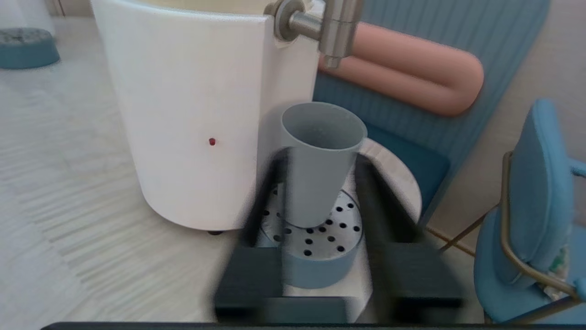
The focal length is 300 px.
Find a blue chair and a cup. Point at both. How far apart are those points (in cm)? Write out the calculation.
Blue chair: at (540, 206), depth ≈ 55.9 cm
Cup: at (320, 161), depth ≈ 24.2 cm
Offset across the image ≈ 45.1 cm
Depth offset = 55.9 − 24.2 = 31.7 cm
Distance = √(offset across the image² + depth offset²) = √(45.1² + 31.7²) = 55.1 cm
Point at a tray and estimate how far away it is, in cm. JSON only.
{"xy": [320, 239], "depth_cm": 29.9}
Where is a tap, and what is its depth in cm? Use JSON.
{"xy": [336, 32], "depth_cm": 20.9}
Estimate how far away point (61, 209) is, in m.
0.364
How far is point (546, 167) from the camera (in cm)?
55.4
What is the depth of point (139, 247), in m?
0.336
